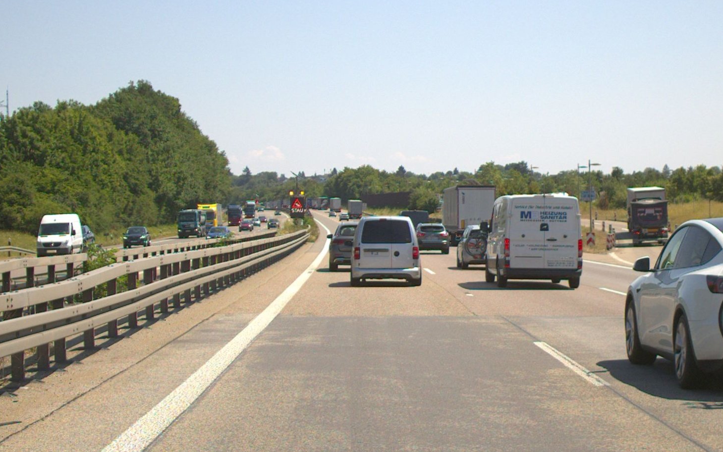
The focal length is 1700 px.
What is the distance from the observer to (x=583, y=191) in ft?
132

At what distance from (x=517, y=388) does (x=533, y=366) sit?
99.8 inches

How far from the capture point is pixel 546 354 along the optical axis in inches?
768

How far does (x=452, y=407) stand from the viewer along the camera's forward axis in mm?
14028

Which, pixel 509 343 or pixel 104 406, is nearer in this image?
pixel 104 406

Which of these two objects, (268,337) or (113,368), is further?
(268,337)

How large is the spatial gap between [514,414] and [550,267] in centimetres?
2655

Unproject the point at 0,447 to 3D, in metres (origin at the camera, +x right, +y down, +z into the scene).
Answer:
(-2.50, 1.52, 11.75)

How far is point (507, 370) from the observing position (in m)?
17.5

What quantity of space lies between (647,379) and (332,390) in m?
3.21

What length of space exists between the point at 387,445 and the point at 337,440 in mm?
450

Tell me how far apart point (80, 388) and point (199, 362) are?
2.77 metres

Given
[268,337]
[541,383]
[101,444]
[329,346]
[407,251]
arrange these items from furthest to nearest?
1. [407,251]
2. [268,337]
3. [329,346]
4. [541,383]
5. [101,444]

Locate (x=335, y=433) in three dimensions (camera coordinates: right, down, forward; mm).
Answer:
(-186, 1491, 12250)

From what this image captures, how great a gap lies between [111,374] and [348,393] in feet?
11.2

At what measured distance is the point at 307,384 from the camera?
16001mm

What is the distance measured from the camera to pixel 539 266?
131ft

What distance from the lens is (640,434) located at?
479 inches

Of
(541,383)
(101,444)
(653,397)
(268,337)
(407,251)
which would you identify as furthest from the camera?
(407,251)

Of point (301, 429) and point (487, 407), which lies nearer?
point (301, 429)

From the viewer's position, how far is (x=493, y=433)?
40.2 ft

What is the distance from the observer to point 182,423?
1305cm

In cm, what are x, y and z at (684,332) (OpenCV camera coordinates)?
(313, 102, 1639)
